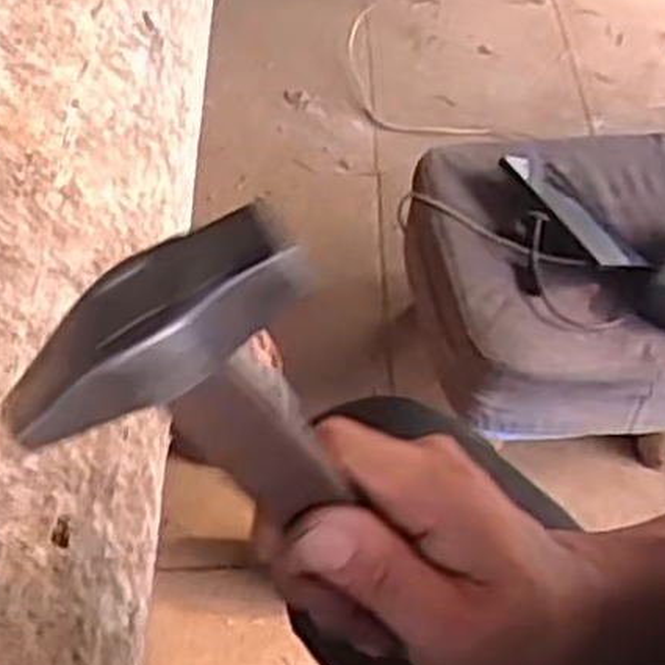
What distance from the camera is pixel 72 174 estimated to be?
52.3 cm

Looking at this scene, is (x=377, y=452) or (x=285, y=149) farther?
(x=285, y=149)

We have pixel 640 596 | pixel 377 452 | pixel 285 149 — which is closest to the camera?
pixel 377 452

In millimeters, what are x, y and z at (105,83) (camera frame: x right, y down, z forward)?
(-127, -139, 585)

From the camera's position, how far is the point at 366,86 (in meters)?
1.440

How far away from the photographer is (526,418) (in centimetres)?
95.5

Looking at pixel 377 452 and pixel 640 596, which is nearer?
pixel 377 452

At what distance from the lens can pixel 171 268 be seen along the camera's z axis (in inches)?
9.94

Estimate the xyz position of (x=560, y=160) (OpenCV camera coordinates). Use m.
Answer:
(0.218, -0.167, 1.055)

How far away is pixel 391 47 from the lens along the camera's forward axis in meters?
1.486

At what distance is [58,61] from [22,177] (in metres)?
0.093

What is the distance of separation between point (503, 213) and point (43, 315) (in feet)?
1.977

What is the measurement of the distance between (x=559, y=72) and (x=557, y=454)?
63.1 cm

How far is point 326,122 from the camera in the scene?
4.544 ft

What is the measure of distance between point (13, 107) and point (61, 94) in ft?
0.151

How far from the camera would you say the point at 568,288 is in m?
0.957

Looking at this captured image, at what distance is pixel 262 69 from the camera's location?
1435 mm

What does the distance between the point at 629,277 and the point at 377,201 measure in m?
0.444

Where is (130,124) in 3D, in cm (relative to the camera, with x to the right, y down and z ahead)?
(-11.6, -11.9, 60.2)

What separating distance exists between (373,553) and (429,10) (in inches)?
52.21

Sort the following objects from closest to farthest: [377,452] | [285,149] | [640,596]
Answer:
[377,452]
[640,596]
[285,149]

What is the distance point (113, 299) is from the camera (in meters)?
0.253
